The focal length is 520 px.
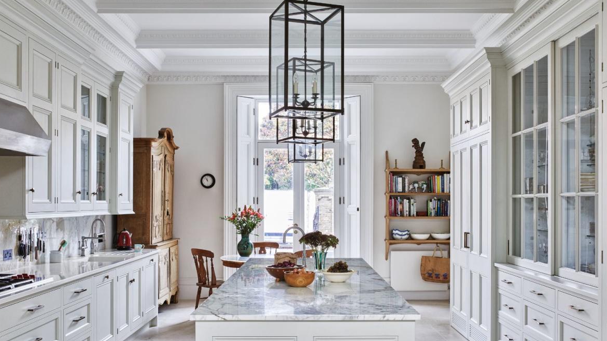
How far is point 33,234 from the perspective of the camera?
169 inches

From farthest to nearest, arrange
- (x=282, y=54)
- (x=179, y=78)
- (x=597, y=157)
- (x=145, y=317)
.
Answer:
1. (x=179, y=78)
2. (x=145, y=317)
3. (x=597, y=157)
4. (x=282, y=54)

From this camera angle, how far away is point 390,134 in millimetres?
7322

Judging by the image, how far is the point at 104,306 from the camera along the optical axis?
4.39 m

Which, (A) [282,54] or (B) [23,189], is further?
(B) [23,189]

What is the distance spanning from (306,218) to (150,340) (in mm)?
3008

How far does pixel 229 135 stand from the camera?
23.8ft

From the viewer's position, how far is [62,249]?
459 cm

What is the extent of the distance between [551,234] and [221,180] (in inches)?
182

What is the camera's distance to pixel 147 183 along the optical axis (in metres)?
6.11

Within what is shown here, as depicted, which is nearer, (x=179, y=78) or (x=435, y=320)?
(x=435, y=320)

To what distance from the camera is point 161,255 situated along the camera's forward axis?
627 centimetres

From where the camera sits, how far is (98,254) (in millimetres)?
5280

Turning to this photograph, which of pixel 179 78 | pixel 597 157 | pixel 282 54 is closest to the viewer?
pixel 282 54

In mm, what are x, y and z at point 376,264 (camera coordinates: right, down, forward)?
(1016, 1311, 7219)

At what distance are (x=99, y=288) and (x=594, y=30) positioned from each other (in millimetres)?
4115

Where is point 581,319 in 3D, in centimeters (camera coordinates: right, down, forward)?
(176, 95, 329)

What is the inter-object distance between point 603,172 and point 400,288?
473 centimetres

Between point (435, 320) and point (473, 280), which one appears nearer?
point (473, 280)

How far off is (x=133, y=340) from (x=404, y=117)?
4521 mm

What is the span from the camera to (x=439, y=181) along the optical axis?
7.08 m

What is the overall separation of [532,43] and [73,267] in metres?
4.09

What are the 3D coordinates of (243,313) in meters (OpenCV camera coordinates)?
(-0.30, 0.71, 2.60)
